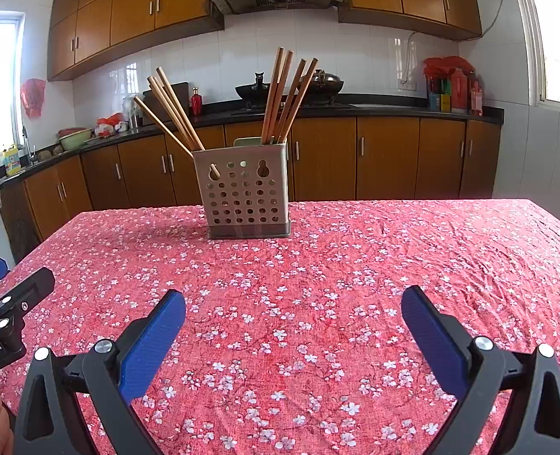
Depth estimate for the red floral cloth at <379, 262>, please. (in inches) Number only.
12.4
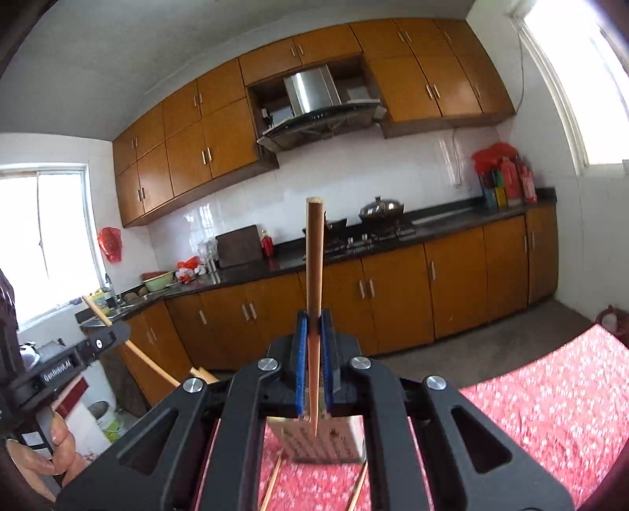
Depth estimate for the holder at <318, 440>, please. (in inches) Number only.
10.8
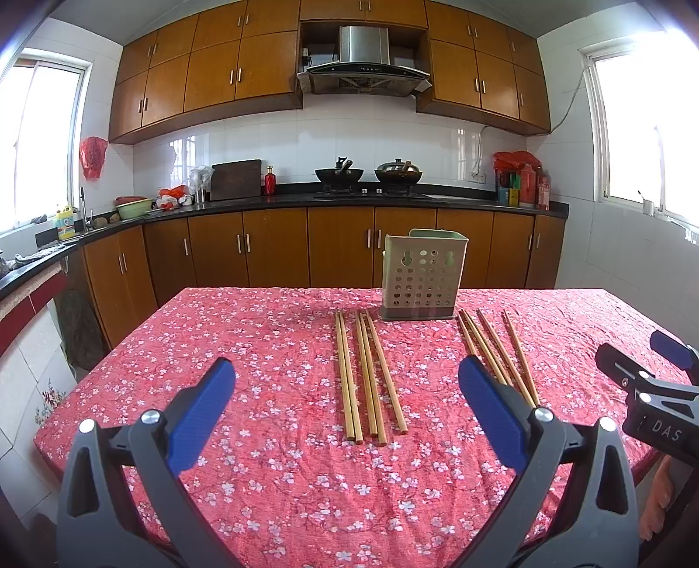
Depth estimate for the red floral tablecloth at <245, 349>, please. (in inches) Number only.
13.7
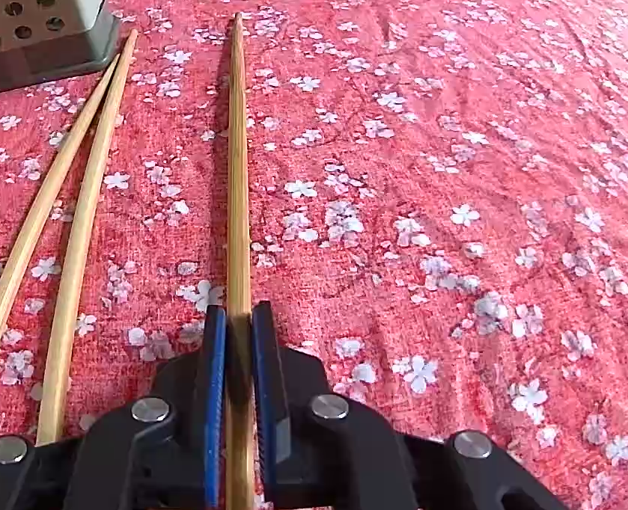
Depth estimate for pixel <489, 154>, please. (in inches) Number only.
6.8
